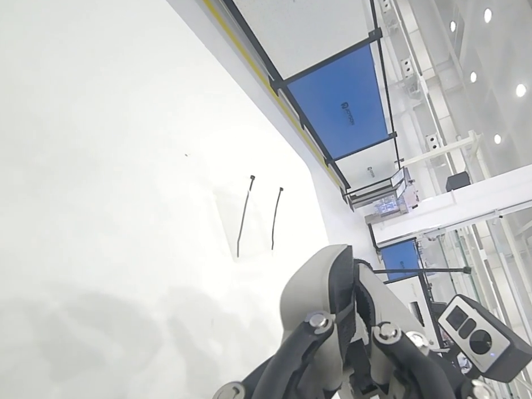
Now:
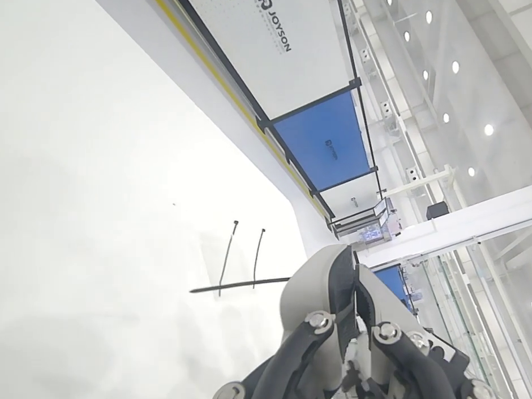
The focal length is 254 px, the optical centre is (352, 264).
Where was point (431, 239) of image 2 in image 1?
[449, 212]
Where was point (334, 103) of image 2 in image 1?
[352, 59]
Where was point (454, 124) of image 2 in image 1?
[482, 84]
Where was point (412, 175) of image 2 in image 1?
[432, 143]
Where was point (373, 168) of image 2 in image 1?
[392, 135]
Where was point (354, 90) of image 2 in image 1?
[374, 44]
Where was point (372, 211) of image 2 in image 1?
[389, 182]
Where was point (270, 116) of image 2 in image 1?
[284, 76]
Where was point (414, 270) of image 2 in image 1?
[430, 245]
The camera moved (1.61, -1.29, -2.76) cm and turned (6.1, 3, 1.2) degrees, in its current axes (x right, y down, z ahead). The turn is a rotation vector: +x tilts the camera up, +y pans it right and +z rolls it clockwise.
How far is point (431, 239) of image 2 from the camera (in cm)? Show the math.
In image 1: (449, 212)
Lens distortion: small
Without the rotation = (449, 212) rotated by (-6.1, -3, -1.2) degrees = (432, 239)
Parallax in x = 432 − 431 = 1 px, too small to triangulate
Estimated depth ≈ 375.6 cm
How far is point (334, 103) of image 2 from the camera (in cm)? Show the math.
In image 1: (352, 59)
Lens distortion: small
Without the rotation = (352, 59) rotated by (-6.1, -3, -1.2) degrees = (335, 100)
Parallax in y = 100 − 103 = -3 px, too small to triangulate
Estimated depth ≈ 235.7 cm
